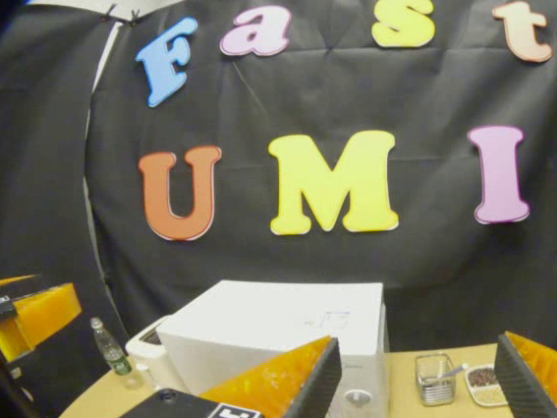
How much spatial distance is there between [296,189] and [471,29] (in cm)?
78.6

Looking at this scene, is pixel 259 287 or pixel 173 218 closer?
pixel 259 287

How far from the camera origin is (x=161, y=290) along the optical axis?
1.062 m

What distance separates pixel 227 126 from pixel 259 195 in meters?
0.262

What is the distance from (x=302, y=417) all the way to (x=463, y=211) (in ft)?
2.689

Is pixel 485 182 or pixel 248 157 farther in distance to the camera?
pixel 248 157

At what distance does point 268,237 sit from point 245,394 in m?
0.833

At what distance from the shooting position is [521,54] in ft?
2.060

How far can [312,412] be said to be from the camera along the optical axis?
9.3 cm

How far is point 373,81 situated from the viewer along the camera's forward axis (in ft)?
2.685

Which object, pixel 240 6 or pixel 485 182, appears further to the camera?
pixel 240 6

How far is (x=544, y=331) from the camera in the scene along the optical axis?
652 mm

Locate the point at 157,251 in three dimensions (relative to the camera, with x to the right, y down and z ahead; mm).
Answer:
(-440, 154, 1049)

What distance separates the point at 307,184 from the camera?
894 mm

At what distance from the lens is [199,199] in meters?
0.987

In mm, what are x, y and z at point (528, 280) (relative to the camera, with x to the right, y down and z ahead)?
(701, 245, 674)

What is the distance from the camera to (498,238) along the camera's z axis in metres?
0.705

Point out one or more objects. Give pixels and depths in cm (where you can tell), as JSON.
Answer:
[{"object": "plastic bottle", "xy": [112, 349]}, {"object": "metal basket", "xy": [435, 379], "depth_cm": 49.5}, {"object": "white microwave oven", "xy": [285, 329], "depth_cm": 50.6}]
